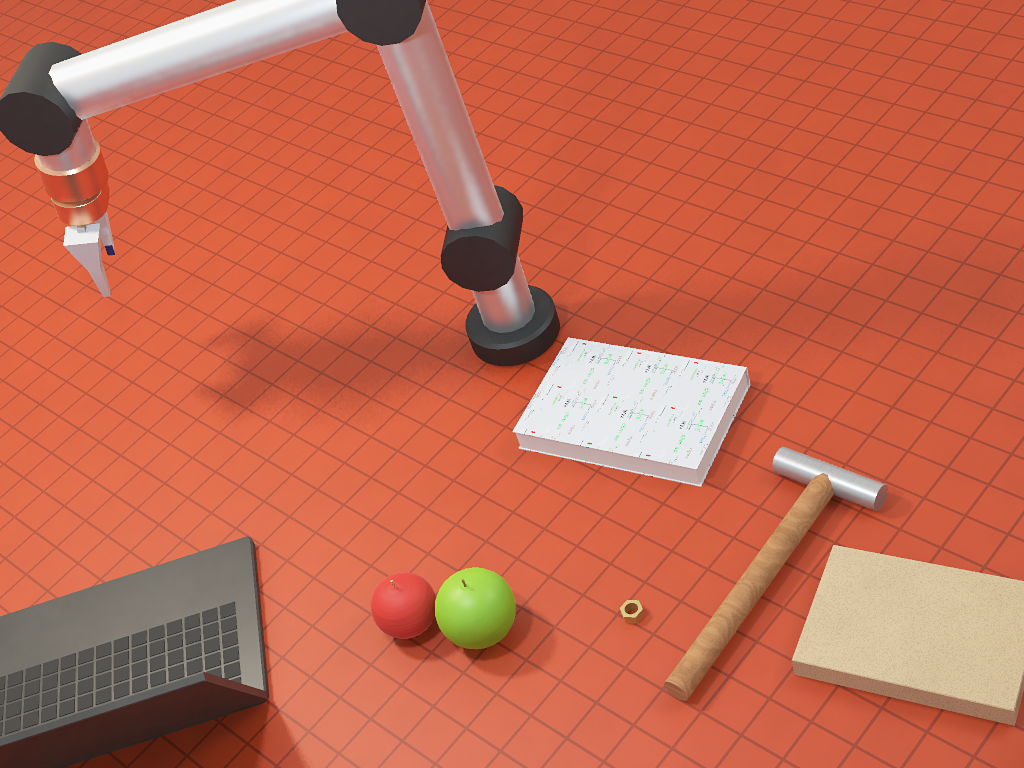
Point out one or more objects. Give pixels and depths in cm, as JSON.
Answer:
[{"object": "box", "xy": [917, 634], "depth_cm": 129.5}, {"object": "book", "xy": [633, 410], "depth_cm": 155.5}]

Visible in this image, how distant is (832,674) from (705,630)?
0.119m

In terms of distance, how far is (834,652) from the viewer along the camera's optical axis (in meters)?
1.303

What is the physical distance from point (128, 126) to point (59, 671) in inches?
39.27

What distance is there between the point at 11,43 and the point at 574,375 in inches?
55.35

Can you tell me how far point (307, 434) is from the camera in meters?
1.692

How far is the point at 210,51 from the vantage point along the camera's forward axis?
1438 millimetres

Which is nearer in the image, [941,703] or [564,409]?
[941,703]

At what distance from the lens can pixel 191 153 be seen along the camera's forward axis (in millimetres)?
2155

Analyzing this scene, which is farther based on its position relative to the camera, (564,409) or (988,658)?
(564,409)

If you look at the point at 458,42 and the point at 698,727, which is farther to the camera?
the point at 458,42

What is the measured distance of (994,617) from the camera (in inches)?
50.72

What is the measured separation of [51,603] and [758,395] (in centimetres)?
77.4

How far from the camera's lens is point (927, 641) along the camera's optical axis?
50.72 inches

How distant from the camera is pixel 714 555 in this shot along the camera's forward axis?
143.7cm

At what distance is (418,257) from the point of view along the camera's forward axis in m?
1.862

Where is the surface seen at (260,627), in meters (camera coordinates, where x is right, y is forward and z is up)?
(-0.250, 1.501, -0.242)

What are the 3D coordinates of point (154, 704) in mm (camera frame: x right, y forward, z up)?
(-306, 1290, -274)
